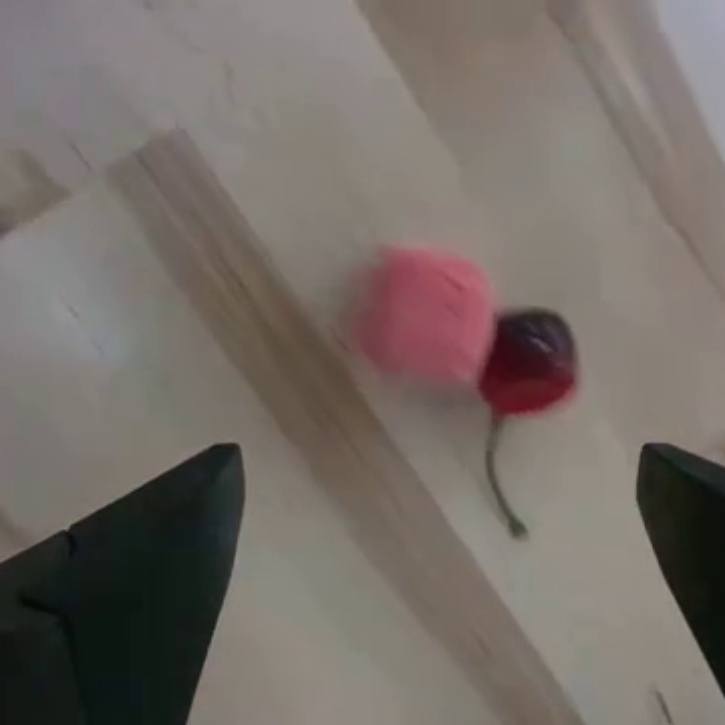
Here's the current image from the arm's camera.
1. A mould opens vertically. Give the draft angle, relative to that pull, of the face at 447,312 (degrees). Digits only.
77
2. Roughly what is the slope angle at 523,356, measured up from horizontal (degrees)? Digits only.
13
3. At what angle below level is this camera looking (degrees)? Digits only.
81
